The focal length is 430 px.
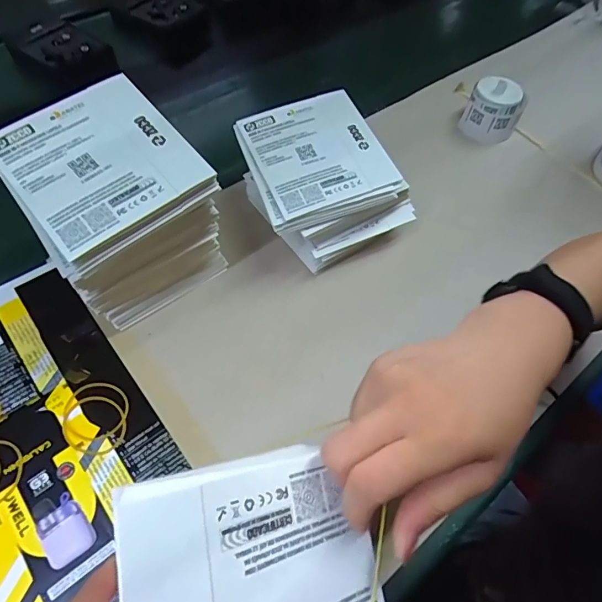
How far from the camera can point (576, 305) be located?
23.8cm

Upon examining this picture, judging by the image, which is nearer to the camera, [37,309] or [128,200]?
[128,200]

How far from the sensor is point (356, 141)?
15.42 inches

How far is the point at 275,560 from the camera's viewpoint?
17.1cm

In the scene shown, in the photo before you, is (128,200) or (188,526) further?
(128,200)

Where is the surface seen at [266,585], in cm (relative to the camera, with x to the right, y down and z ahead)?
(-1.3, 10.9, 16.6)

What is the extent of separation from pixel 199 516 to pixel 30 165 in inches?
10.19

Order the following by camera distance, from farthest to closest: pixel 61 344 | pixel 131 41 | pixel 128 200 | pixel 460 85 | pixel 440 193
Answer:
pixel 131 41 > pixel 460 85 > pixel 440 193 > pixel 61 344 > pixel 128 200

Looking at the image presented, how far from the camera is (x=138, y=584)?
0.14 m

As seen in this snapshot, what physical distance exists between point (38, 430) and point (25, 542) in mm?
76

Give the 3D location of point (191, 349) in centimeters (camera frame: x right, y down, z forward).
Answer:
(-9.6, 4.3, 38.0)

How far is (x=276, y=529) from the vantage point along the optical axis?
0.18m

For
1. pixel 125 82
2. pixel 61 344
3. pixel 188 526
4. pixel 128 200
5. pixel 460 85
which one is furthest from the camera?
pixel 460 85

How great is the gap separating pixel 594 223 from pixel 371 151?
314 millimetres

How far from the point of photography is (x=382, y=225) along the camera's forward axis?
416 millimetres

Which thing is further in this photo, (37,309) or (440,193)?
(440,193)

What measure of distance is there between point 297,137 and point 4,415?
1.091 feet

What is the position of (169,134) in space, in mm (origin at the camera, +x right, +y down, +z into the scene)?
(-94, -119, 309)

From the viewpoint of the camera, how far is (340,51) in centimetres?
103.6

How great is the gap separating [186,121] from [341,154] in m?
0.28

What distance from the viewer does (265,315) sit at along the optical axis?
1.362ft

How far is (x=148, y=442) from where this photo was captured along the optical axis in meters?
0.33

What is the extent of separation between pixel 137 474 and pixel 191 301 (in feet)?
0.51
